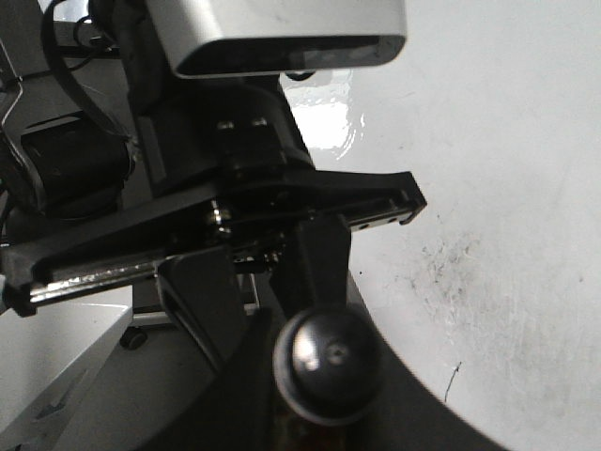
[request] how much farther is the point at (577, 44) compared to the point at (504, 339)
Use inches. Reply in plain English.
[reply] I'd say 2.8 in.
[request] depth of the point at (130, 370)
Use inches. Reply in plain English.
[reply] It's about 50.4 in away.
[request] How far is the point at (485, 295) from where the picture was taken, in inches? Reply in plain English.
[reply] Around 11.4 in.
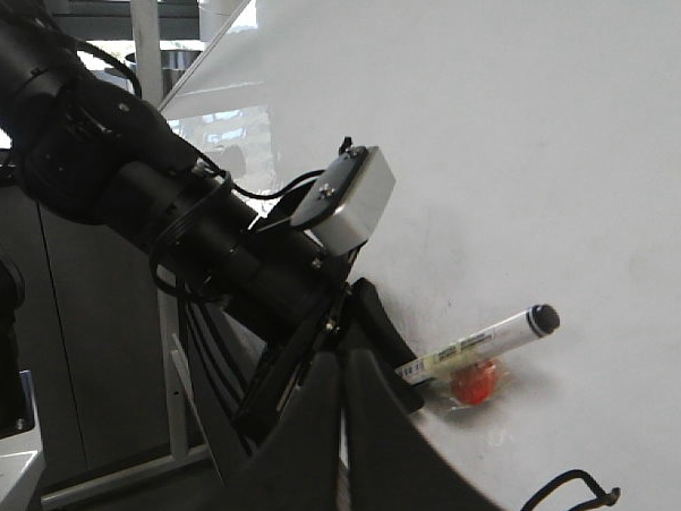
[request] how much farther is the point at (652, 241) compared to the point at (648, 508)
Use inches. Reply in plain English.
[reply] I'd say 1.9 in.
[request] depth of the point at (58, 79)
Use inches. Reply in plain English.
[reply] It's about 10.8 in away.
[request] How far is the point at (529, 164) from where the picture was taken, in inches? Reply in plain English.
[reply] Around 14.3 in.
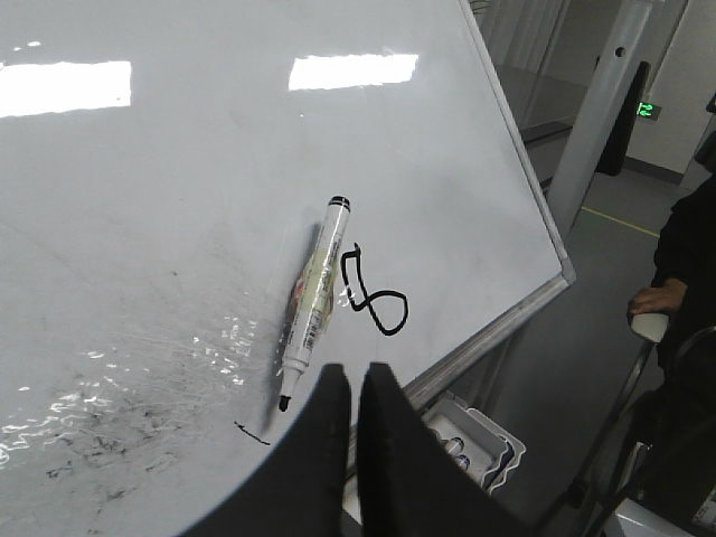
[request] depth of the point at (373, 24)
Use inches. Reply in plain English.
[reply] It's about 18.7 in away.
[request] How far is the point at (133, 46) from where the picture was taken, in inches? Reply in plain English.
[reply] Around 11.8 in.
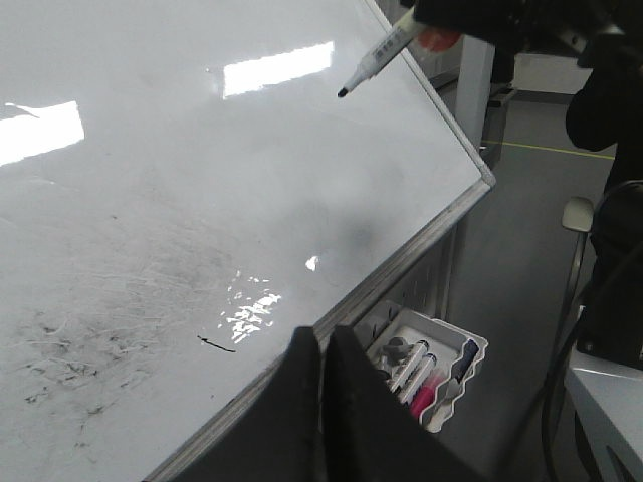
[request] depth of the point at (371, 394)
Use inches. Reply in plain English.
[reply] It's about 3.3 in away.
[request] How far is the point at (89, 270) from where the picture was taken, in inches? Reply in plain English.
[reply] Around 10.4 in.
